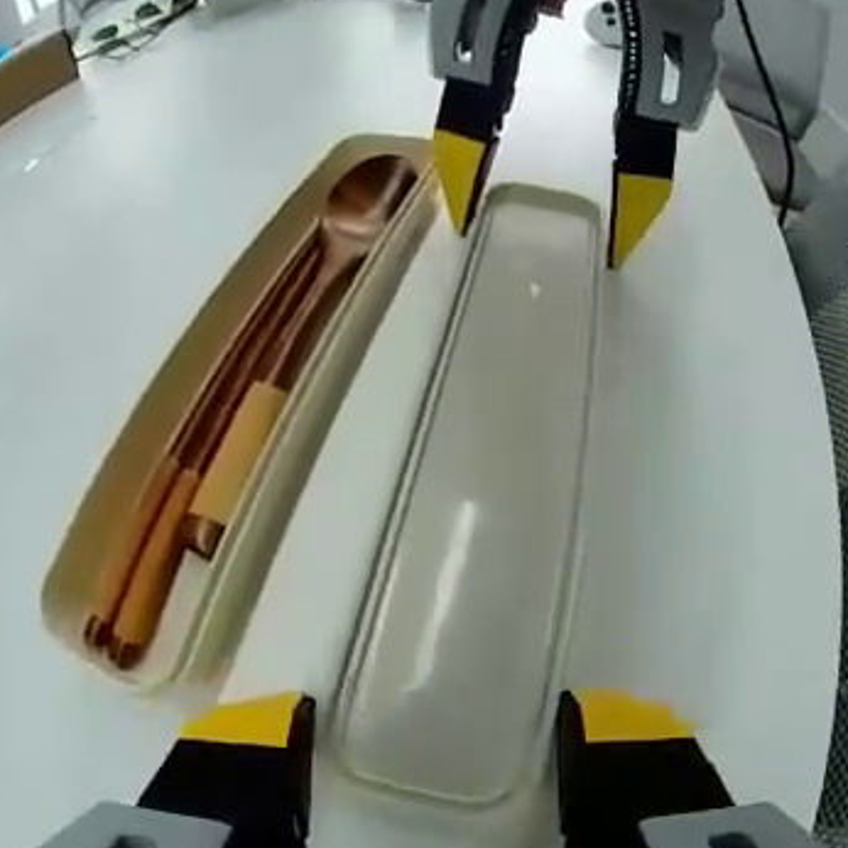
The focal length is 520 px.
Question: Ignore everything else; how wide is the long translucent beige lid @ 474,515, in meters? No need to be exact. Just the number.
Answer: 0.05

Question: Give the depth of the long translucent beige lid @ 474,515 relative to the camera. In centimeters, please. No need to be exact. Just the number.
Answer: 14

